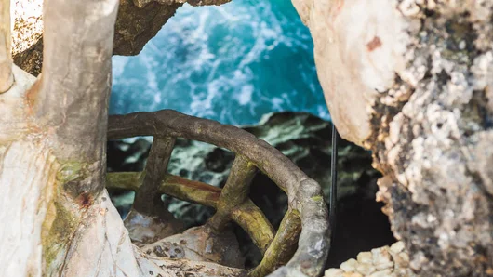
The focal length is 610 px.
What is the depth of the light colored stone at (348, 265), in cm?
166.1
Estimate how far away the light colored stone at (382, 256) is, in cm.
166.6
